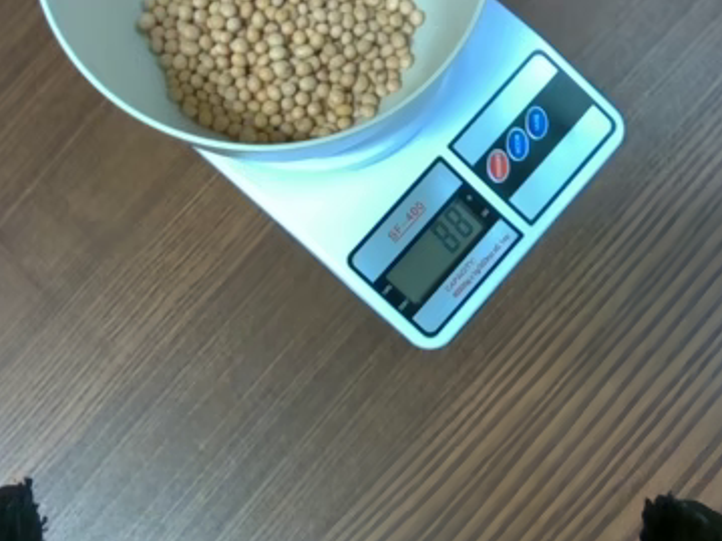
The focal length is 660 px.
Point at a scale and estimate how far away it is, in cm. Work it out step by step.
Position in the image: (423, 216)
Endpoints: (316, 256), (525, 24)
Size in pixels = √((525 - 316)² + (256 - 24)²) = 312 px
Physical size ≈ 15.1 cm
Depth = focal length × physical size / size in pixels = 660 × 15.1 / 312 = 31.9 cm
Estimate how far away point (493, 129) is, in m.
0.310
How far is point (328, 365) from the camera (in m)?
0.318
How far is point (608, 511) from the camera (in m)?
0.312
